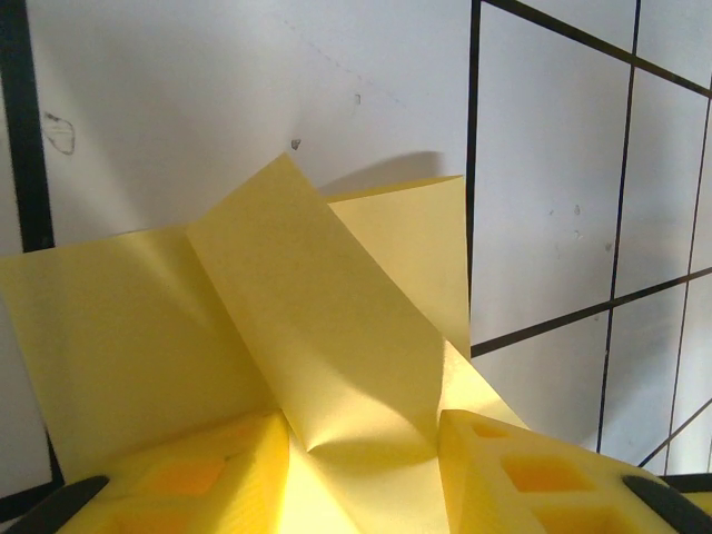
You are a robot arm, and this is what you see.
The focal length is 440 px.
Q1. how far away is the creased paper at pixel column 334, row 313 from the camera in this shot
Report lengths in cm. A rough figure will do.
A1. 8 centimetres

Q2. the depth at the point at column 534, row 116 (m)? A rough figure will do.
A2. 0.14 metres

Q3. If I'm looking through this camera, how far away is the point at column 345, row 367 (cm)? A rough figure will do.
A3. 8 centimetres

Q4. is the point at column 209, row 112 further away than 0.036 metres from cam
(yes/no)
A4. yes

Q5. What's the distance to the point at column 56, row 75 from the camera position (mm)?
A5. 63 millimetres

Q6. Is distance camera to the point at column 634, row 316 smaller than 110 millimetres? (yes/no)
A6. no

